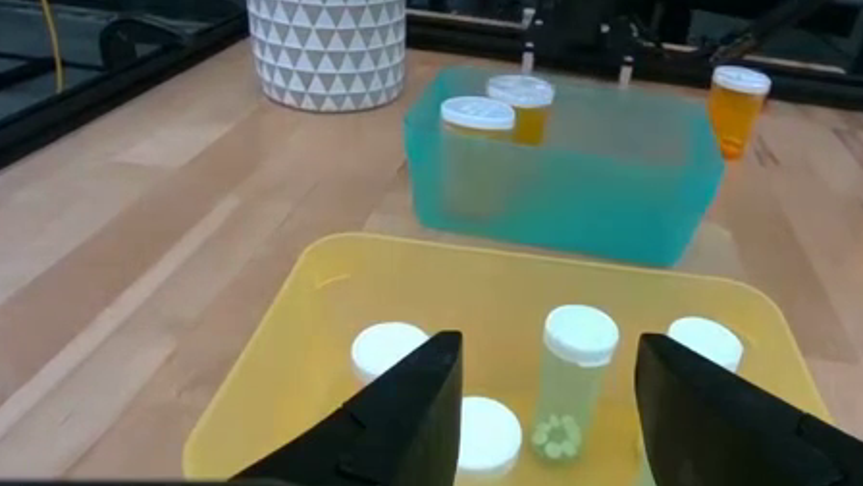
**Question:** How wide does the small bottle at 580,328 measure in centimetres? No need to be exact.
**Answer:** About 2 cm across.

**Question:** How far from the camera would you say the small bottle at 580,328 is in centimetres? No need to be exact.
**Answer:** The small bottle at 580,328 sits about 23 cm away.

